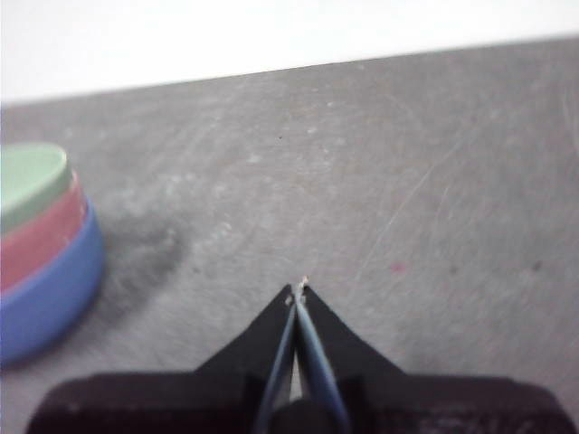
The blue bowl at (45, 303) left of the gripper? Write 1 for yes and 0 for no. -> 1
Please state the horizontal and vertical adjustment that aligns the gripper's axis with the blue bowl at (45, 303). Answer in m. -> 0.163 m to the left / 0.076 m down.
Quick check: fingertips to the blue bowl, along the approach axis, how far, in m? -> 0.122 m.
